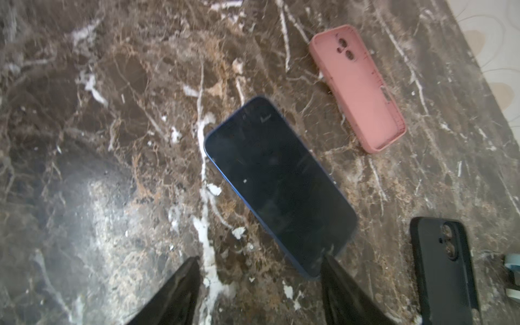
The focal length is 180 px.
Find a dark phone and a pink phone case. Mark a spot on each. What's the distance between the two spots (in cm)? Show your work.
Dark phone: pixel (275, 175), depth: about 16.5 cm
Pink phone case: pixel (340, 54), depth: about 23.3 cm
Difference in the image plane: about 16.5 cm
Depth difference = 23.3 - 16.5 = 6.8 cm
Total distance = sqrt(difference in the image plane^2 + depth difference^2) = sqrt(16.5^2 + 6.8^2) = 17.8 cm
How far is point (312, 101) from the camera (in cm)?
20.5
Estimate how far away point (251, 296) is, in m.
0.14
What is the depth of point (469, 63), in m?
0.33
